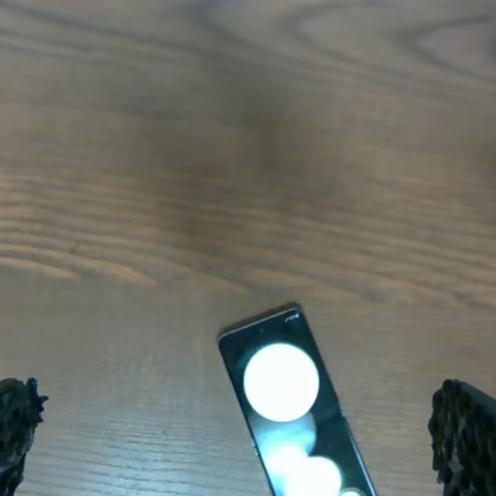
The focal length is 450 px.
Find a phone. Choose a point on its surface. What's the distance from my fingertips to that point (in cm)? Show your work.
Where the fingertips would meet: pixel (231, 407), depth ~ 9.5 cm
Phone: pixel (290, 404), depth ~ 32.7 cm
Forward = object depth - fingertip depth = 32.7 - 9.5 = 23.2 cm
Right of the fingertips ~ 4.0 cm
Down from the fingertips ~ 8.0 cm
Total distance = sqrt(forward**2 + right**2 + down**2) = sqrt(23.2**2 + 4.0**2 + 8.0**2) = 24.9 cm
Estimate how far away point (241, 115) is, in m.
0.39
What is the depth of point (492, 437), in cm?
7.5
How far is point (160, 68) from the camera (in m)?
0.39
